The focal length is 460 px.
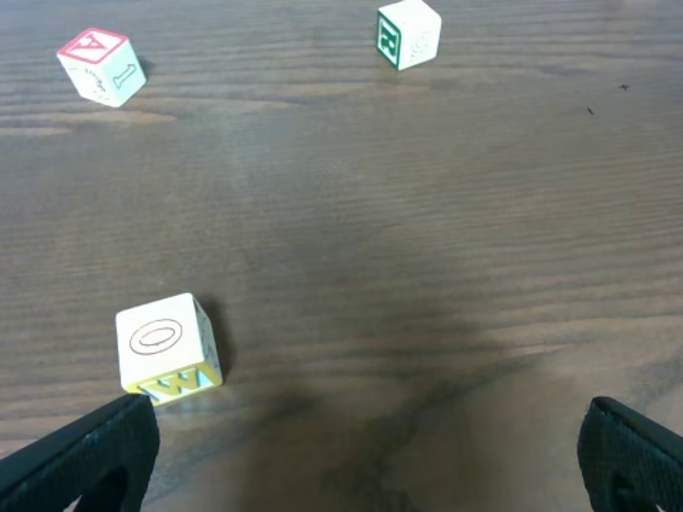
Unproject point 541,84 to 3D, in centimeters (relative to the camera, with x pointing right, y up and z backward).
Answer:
(13.2, 11.3, -29.6)

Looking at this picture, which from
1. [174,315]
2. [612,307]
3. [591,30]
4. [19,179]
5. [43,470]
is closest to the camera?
[43,470]

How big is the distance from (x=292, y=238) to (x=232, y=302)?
44 mm

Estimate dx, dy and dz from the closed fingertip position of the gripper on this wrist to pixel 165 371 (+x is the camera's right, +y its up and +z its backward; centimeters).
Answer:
(-6.7, -0.8, -7.3)

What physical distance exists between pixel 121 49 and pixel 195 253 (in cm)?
14.2

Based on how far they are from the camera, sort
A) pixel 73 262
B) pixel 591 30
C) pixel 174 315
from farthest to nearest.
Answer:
pixel 591 30, pixel 73 262, pixel 174 315

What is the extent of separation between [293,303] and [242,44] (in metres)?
0.21

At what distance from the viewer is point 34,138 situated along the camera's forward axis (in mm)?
277

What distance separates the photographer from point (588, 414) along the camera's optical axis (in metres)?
0.09

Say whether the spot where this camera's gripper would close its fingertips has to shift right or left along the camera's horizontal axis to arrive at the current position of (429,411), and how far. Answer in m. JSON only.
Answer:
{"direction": "right", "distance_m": 0.032}

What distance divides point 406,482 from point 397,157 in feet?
0.55

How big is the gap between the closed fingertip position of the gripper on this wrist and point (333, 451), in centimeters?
9.5

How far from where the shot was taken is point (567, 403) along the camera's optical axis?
186mm

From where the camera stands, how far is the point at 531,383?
7.54 inches

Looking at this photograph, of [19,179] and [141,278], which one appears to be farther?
[19,179]

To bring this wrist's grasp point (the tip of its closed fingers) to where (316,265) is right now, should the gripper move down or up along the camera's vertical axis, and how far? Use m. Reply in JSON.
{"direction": "up", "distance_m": 0.029}

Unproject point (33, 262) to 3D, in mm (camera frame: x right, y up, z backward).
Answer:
(-149, -3, -230)

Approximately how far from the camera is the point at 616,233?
23.1cm

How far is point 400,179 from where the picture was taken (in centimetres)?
25.3

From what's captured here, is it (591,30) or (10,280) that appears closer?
(10,280)

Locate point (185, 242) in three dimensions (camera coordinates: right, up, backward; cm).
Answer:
(-7.7, 0.7, -23.4)

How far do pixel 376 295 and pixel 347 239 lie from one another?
34 millimetres

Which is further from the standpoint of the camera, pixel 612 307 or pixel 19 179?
pixel 19 179

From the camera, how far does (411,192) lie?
24.8 centimetres

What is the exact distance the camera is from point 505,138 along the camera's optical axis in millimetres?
270

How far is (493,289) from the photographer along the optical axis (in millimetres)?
216

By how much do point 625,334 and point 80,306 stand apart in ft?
0.82
